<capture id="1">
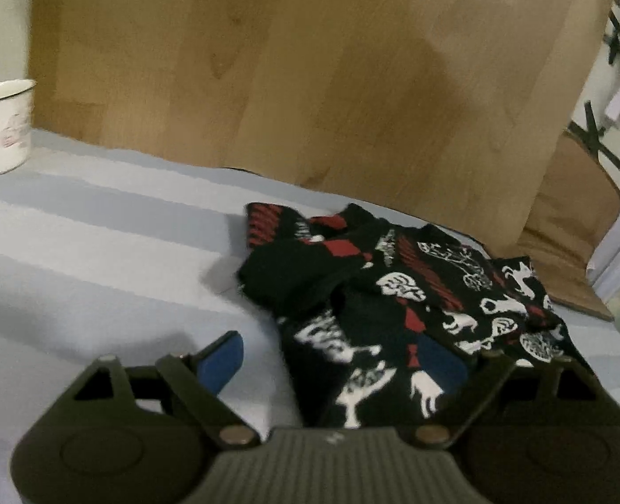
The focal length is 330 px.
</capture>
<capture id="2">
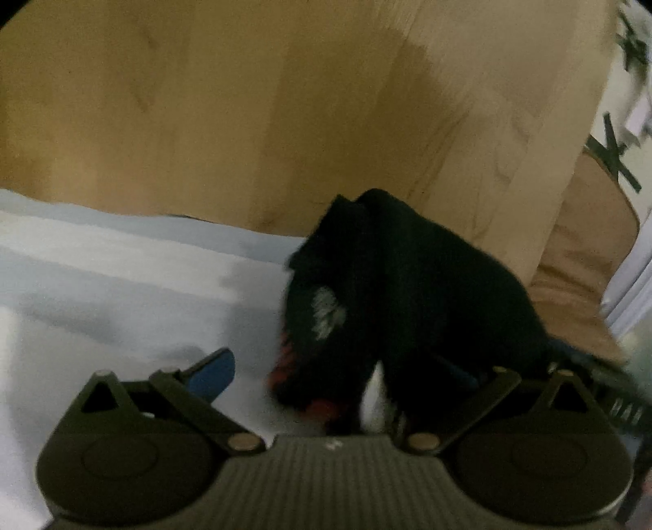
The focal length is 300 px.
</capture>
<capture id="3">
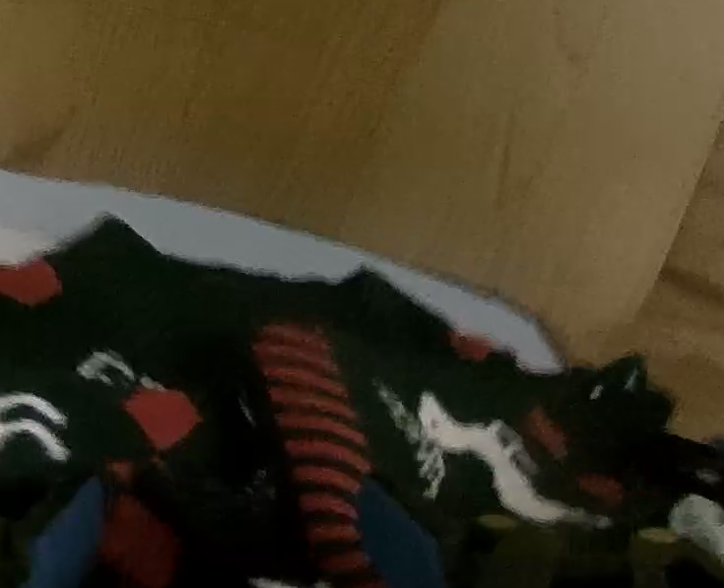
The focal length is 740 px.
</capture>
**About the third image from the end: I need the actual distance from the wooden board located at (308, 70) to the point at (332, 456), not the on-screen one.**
Roughly 0.369 m.

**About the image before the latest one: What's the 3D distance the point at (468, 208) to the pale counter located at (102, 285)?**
It's about 0.360 m.

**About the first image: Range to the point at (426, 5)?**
It's about 0.278 m away.

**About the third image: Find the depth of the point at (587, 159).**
Looks like 0.376 m.

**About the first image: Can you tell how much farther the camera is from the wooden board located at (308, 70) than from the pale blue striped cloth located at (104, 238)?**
The wooden board located at (308, 70) is farther by 0.105 m.

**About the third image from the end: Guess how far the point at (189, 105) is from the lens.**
0.342 m.

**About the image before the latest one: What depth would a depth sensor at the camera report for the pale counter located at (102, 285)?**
0.174 m or so.

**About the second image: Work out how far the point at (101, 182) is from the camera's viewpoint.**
I'd estimate 0.245 m.

